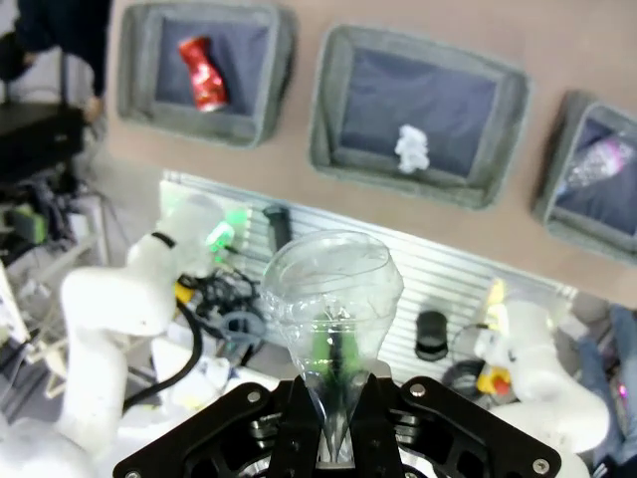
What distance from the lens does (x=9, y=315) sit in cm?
142.5

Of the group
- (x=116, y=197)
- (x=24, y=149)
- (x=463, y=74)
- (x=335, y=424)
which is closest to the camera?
(x=335, y=424)

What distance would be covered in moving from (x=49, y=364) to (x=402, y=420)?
8.785 ft

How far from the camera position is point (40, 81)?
5.343 ft

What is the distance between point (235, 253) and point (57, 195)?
1992 millimetres

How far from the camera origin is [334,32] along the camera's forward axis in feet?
1.376

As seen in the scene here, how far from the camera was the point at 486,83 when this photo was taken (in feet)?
1.494

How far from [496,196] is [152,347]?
104.0 cm

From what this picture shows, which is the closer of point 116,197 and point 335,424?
point 335,424

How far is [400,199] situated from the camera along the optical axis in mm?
588

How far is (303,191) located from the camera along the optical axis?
625 mm

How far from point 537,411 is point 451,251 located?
1.292 feet

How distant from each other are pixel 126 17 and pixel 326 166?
42.7 centimetres

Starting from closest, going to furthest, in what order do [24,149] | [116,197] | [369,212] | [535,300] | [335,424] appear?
1. [335,424]
2. [369,212]
3. [535,300]
4. [24,149]
5. [116,197]

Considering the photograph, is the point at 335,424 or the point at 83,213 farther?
the point at 83,213

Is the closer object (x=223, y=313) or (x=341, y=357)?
(x=341, y=357)

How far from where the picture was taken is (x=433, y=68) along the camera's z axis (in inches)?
18.40

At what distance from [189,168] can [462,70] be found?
507 mm

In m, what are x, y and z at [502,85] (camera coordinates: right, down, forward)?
(0.272, -0.237, 0.447)

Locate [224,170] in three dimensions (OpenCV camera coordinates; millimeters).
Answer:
(-166, -140, 641)

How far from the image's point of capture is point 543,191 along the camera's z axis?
48.2 cm

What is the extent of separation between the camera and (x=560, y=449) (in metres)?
0.436

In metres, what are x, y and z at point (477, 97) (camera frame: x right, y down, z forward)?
(0.238, -0.222, 0.471)
